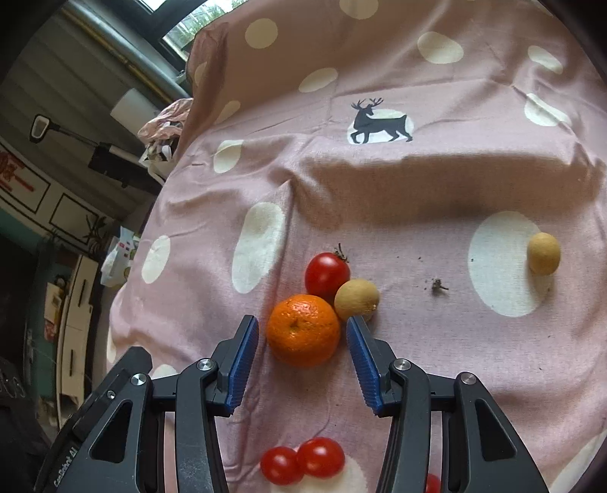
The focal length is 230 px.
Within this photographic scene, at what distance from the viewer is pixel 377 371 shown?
72 millimetres

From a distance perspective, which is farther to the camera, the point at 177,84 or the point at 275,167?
the point at 177,84

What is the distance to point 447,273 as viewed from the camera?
12.4 centimetres

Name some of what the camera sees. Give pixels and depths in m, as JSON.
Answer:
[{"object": "orange mandarin", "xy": [302, 329], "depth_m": 0.118}, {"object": "cherry tomato", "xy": [327, 275], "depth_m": 0.138}, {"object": "tan longan", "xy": [356, 300], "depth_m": 0.124}, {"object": "pink dotted cloth", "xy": [398, 198], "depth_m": 0.144}]

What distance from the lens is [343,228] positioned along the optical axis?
6.48 inches

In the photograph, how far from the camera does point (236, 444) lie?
10.5 centimetres

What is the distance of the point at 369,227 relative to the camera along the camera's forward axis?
15.8 centimetres

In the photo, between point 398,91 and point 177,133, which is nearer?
point 398,91

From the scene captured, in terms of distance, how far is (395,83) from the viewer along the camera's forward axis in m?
0.207

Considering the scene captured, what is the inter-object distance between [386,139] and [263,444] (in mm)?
259

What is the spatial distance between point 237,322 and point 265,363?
0.033 m

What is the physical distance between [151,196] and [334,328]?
6.035 ft

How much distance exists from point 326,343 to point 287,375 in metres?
0.043

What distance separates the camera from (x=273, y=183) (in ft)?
0.626

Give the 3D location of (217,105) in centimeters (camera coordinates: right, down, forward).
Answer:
(-18.2, -32.9, 39.4)

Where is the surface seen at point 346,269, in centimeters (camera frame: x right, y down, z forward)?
(2.6, 0.5, 14.0)

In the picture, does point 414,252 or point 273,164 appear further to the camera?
point 273,164

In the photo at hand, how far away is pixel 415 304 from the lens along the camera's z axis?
0.127 metres
